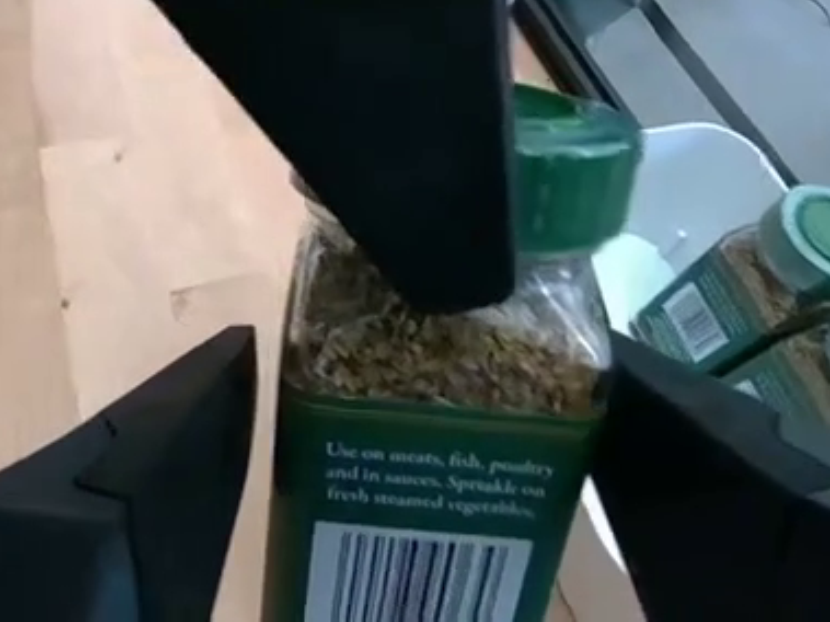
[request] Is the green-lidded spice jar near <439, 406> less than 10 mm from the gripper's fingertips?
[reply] no
